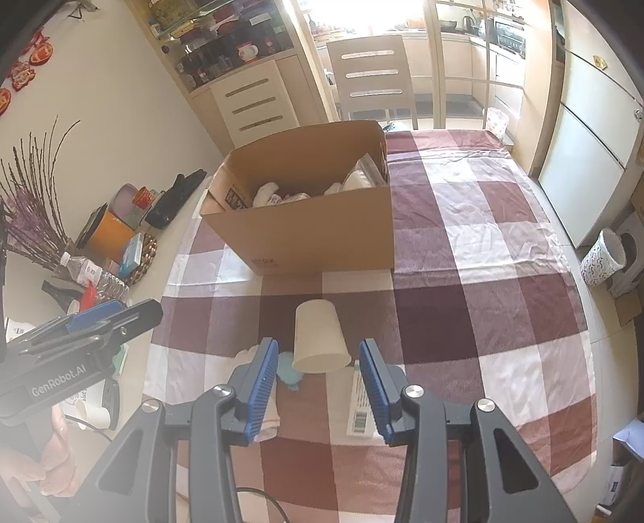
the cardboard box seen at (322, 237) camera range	0.297 meters
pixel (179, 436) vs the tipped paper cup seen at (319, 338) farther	the tipped paper cup seen at (319, 338)
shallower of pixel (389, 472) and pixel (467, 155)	pixel (389, 472)
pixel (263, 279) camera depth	0.399 meters
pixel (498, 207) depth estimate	0.334 meters
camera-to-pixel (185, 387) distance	0.350 meters
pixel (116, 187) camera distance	0.749 meters
